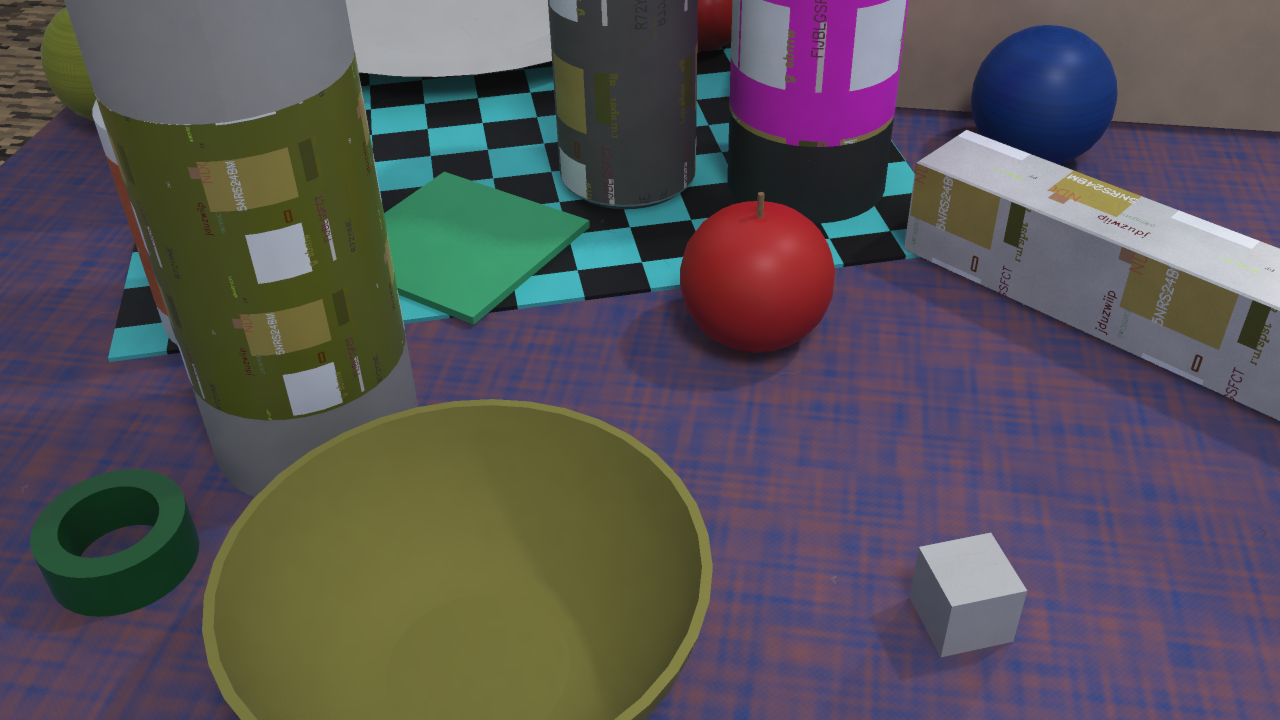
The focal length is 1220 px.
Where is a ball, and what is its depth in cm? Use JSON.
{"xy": [1045, 93], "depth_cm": 55.5}
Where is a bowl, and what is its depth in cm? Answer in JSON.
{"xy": [461, 574], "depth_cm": 39.9}
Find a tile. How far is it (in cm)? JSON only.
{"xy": [471, 244], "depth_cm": 54.8}
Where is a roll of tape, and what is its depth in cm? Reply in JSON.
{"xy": [129, 568], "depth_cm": 38.6}
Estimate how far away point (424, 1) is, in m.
0.758
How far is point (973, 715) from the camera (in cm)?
36.0
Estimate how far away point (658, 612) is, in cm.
36.4
